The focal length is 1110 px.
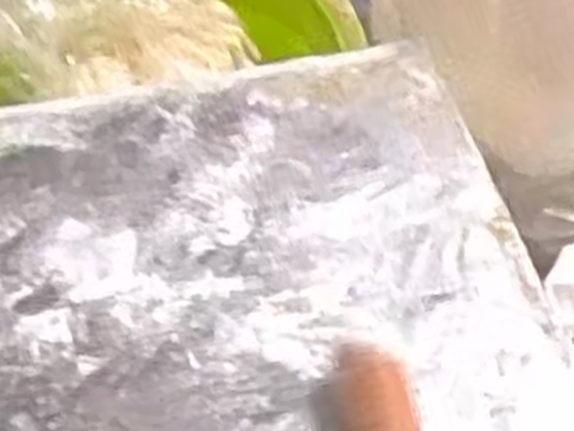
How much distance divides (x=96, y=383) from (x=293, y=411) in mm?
81

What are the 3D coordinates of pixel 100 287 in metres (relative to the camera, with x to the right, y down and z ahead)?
(-0.080, 0.031, 0.471)

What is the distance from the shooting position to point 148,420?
42.7 centimetres

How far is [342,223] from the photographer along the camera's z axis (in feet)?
1.619

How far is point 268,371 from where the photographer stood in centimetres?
44.5

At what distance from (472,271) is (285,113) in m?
0.125

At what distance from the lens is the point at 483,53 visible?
107.4 centimetres

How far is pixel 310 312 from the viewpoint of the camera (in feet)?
1.516

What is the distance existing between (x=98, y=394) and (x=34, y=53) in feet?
1.595

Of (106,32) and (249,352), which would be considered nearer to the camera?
(249,352)

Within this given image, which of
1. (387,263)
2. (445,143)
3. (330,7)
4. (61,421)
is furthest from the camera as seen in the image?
(330,7)

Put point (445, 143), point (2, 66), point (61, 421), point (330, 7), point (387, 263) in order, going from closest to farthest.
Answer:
1. point (61, 421)
2. point (387, 263)
3. point (445, 143)
4. point (2, 66)
5. point (330, 7)

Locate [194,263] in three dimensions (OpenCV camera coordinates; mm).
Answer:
(-40, 21, 481)

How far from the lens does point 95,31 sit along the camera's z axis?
34.99 inches

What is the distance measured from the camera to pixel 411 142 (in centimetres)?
53.0

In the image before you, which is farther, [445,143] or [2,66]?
[2,66]

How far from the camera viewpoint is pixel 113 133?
53.4cm

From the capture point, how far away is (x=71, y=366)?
17.57 inches

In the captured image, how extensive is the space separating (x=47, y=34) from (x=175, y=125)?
37.1 centimetres

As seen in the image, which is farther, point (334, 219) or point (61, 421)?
point (334, 219)

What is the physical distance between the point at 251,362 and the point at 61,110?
179 mm

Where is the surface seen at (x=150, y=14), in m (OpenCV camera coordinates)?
(-0.112, -0.165, 0.914)

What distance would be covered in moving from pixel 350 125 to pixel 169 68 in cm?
41.7
